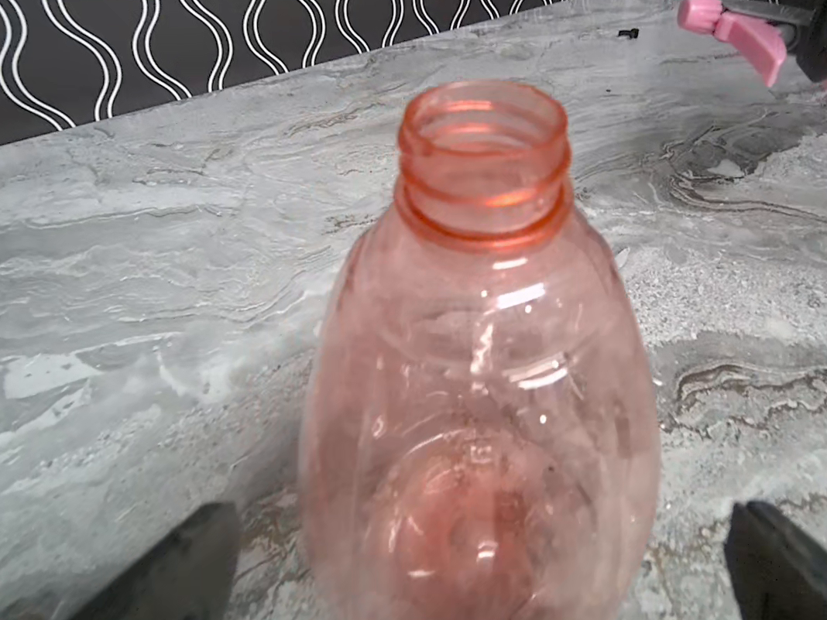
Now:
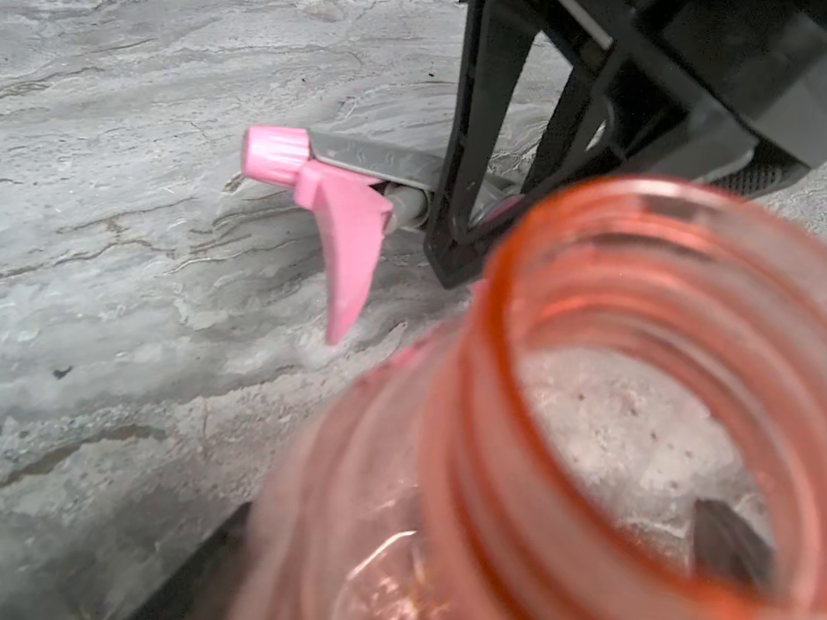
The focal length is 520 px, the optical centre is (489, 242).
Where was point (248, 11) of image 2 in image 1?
[462, 59]
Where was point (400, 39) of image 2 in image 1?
[577, 67]
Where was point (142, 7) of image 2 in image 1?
[393, 63]
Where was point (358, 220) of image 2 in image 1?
moved
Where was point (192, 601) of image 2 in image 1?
on the gripper
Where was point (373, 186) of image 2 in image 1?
moved
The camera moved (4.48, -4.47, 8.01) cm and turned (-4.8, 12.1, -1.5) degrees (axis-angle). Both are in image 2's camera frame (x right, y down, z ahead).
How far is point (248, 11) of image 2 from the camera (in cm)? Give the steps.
Same point in image 1: (462, 59)
Lens distortion: small, but non-square pixels can throw off triangulation
Depth ≈ 33.3 cm
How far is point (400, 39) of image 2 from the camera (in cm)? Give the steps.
Same point in image 1: (577, 67)
Lens distortion: small, but non-square pixels can throw off triangulation
Depth ≈ 34.4 cm
